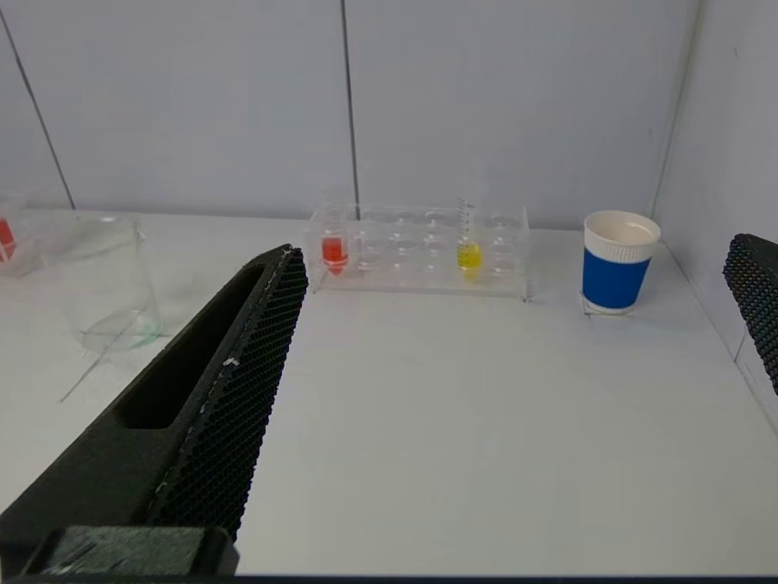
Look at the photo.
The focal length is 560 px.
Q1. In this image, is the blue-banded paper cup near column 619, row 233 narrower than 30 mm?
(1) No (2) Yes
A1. 1

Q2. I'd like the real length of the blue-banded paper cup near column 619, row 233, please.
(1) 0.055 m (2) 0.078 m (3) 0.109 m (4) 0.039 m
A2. 3

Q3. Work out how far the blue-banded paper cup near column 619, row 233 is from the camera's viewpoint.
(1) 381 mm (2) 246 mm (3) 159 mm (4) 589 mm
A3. 4

